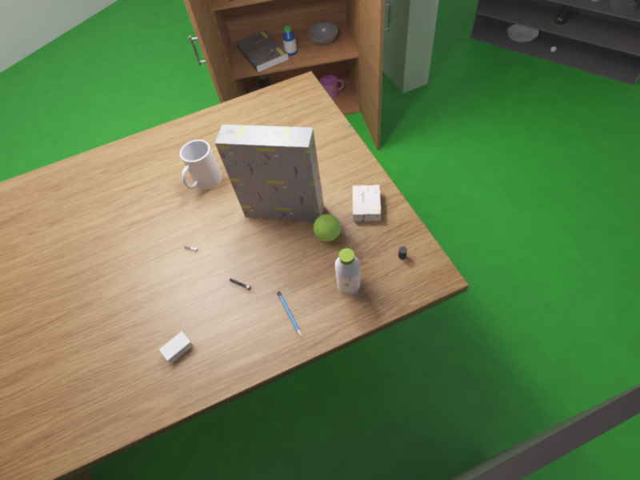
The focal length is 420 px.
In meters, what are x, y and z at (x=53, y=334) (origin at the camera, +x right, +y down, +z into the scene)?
(-0.591, 0.208, 0.938)

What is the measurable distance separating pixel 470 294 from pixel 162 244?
108.5 cm

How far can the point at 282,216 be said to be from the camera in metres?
1.036

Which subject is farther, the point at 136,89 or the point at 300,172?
the point at 136,89

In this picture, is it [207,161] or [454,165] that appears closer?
[207,161]

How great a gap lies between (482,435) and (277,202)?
96.2cm

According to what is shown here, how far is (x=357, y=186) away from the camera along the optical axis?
104.9 centimetres

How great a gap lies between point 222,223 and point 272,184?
20.5 centimetres

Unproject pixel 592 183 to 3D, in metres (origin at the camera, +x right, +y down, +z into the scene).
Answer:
(1.140, -0.236, 1.773)

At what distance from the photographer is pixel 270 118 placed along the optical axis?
1260 mm

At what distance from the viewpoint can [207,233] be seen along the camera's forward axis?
105.0cm

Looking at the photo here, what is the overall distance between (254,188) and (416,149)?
1218 millimetres

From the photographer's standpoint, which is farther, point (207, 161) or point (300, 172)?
point (207, 161)

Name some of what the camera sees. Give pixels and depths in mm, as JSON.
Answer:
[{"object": "box", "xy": [366, 203], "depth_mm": 1016}, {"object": "bottle", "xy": [348, 272], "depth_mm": 843}, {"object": "mug", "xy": [201, 168], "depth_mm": 1064}, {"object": "block", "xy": [176, 347], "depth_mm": 870}]

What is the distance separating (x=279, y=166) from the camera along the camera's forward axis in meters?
0.882

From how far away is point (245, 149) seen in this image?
855 millimetres

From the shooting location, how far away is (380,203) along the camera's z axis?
1013mm

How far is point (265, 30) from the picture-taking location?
2.027m
